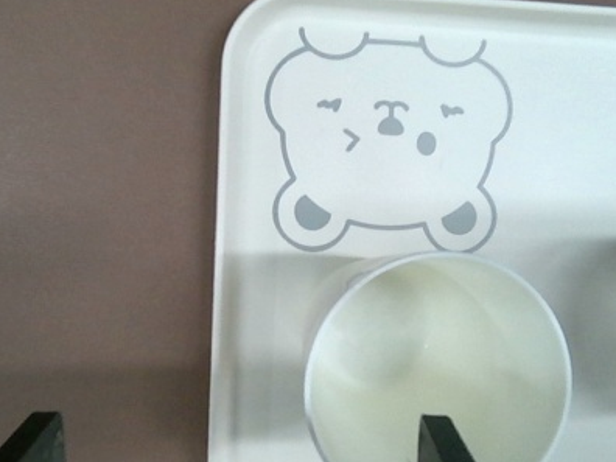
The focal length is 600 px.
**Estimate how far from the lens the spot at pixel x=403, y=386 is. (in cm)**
24.8 cm.

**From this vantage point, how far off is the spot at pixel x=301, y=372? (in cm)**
24.8 cm.

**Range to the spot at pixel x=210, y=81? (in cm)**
24.2 cm.

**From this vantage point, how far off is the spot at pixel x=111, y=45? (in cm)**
23.6 cm.

